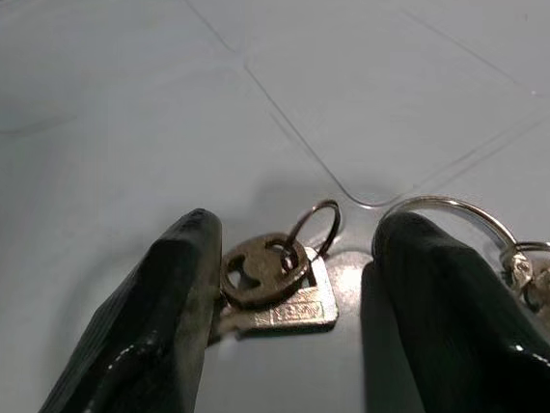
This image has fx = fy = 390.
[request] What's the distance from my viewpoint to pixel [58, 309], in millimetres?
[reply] I'd estimate 99 millimetres.
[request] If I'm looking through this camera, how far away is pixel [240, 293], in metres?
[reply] The camera is 0.096 metres from pixel [240, 293].
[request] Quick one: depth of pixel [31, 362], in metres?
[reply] Roughly 0.090 metres from the viewpoint.
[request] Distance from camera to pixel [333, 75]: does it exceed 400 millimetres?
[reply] no
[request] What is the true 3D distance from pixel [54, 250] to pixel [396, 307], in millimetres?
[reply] Straight line: 95 millimetres.
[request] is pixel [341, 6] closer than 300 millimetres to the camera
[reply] yes
